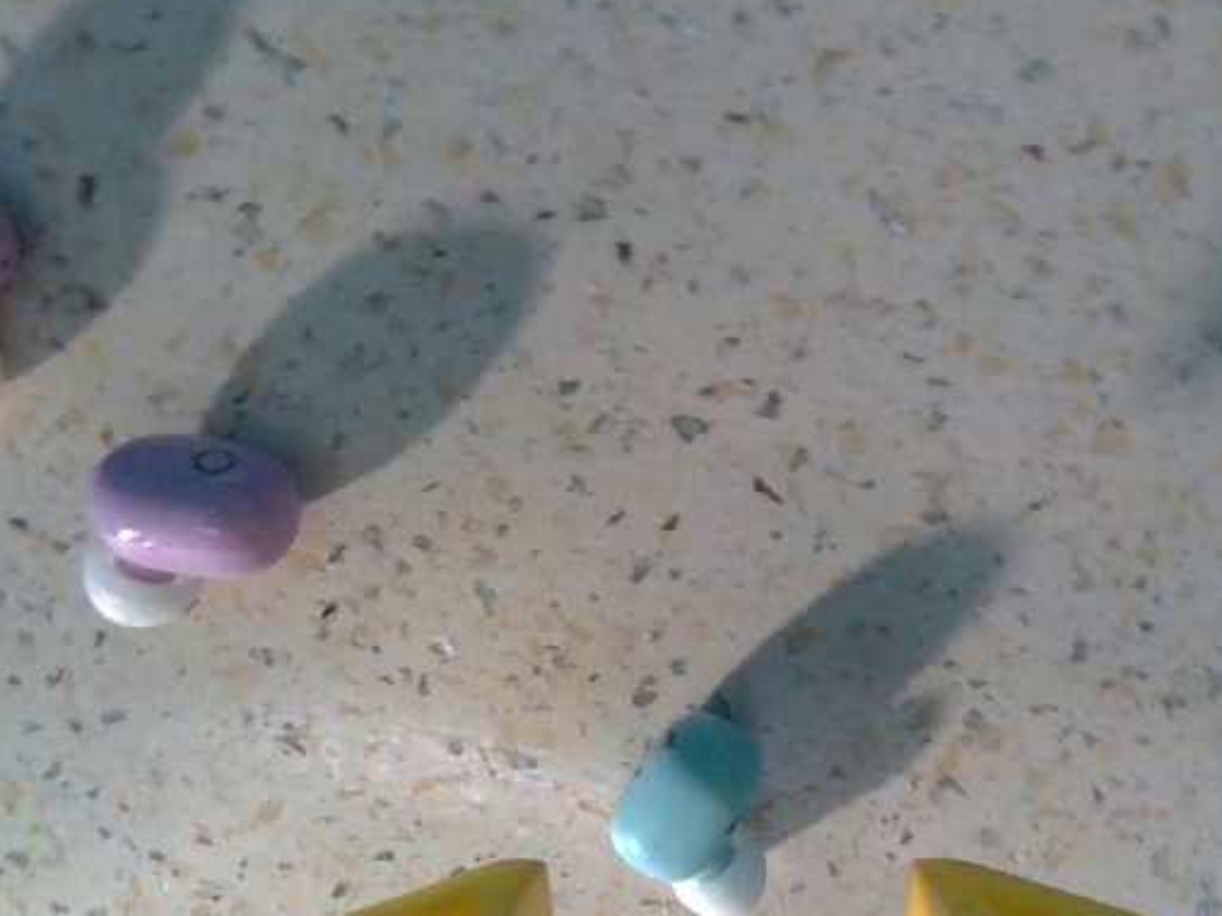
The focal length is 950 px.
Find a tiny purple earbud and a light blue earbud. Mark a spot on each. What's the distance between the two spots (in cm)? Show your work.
Tiny purple earbud: at (189, 512), depth ~ 9.9 cm
Light blue earbud: at (680, 808), depth ~ 11.0 cm
Offset in the image plane ~ 6.2 cm
Depth offset = 11.0 - 9.9 = 1.1 cm
Distance = sqrt(offset in the image plane**2 + depth offset**2) = sqrt(6.2**2 + 1.1**2) = 6.3 cm
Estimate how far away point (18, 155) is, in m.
0.103
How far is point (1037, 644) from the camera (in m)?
0.120
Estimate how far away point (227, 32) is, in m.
0.100
